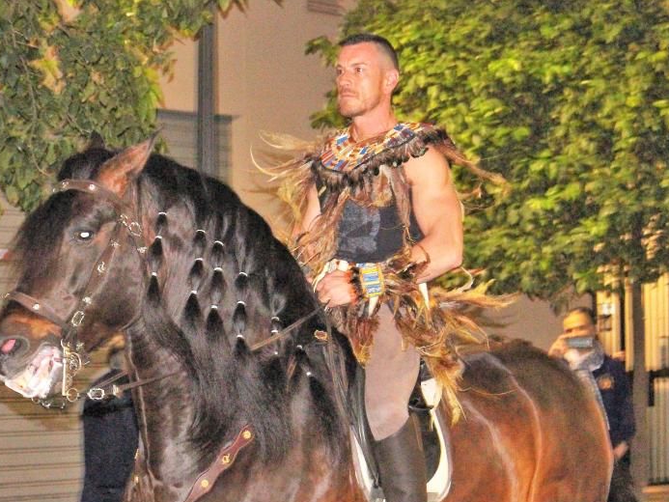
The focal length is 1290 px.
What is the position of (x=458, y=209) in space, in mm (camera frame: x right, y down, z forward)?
(475, -161, 4969)

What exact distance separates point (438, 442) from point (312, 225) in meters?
1.01

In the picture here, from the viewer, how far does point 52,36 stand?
6865mm

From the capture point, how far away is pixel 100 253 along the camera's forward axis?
4226 millimetres

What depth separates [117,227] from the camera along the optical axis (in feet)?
14.0

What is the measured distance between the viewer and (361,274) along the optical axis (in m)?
4.82

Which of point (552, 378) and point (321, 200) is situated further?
point (552, 378)

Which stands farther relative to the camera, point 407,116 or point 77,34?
point 407,116

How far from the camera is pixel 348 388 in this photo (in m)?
4.81

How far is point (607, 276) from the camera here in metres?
11.1

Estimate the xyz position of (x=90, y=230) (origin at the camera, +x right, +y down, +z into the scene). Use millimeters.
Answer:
(-801, -68, 4211)

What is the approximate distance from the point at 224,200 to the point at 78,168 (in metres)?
0.52

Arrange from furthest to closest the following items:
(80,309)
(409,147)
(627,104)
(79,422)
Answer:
(79,422) > (627,104) > (409,147) > (80,309)

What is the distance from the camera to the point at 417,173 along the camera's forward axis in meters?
4.94

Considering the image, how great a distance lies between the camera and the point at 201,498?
14.1 feet

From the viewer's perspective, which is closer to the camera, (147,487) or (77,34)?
(147,487)

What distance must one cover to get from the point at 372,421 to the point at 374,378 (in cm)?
17

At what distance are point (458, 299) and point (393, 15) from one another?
6573mm

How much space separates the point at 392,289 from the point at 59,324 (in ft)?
4.45

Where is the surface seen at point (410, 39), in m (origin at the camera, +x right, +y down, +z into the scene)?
(0.66, -1.83, 11.19)

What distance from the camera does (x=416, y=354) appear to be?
4.99 m

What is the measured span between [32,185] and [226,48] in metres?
6.40

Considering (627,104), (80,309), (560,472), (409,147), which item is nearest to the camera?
(80,309)
